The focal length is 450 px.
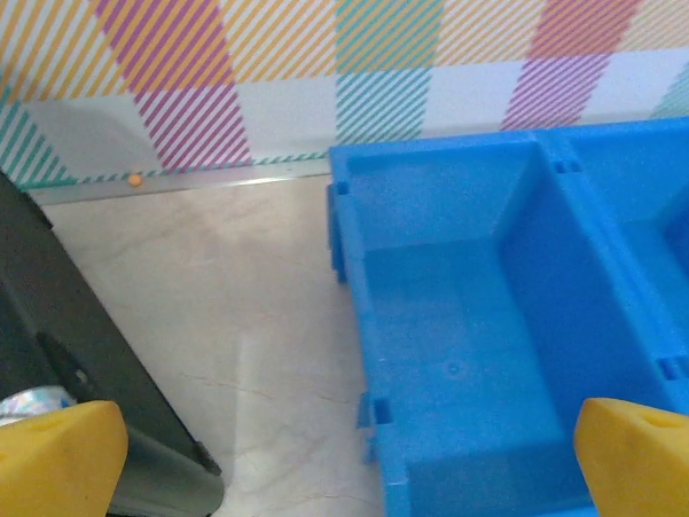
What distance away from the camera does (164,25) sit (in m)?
0.33

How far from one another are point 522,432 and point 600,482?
0.794 feet

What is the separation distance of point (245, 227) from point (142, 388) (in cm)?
17.2

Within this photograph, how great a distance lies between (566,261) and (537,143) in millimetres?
82

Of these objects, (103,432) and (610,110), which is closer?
(103,432)

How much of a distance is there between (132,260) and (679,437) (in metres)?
0.38

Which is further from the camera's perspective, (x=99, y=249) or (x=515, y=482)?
(x=99, y=249)

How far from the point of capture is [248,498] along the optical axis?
28.4 centimetres

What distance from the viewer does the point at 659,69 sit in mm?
440

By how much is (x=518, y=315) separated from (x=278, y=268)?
196mm

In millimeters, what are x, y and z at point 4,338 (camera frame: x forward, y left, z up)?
(121, 92, -22)

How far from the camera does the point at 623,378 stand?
241 mm

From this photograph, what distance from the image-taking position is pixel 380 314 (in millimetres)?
349

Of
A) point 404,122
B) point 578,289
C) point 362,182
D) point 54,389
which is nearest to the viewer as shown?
point 54,389

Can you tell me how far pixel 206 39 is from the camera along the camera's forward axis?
34.7 centimetres

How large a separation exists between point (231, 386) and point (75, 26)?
0.28 metres

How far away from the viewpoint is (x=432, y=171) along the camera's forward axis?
31.2cm

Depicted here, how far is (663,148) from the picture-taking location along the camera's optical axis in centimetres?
32.5

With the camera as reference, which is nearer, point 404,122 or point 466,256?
point 466,256

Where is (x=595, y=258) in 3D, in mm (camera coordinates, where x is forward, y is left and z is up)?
(257, -144, 0)

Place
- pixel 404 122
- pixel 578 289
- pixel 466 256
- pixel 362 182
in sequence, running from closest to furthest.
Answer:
pixel 578 289
pixel 362 182
pixel 466 256
pixel 404 122

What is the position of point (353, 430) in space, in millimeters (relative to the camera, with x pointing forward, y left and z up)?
(307, -6, -117)

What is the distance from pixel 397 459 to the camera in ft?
0.65
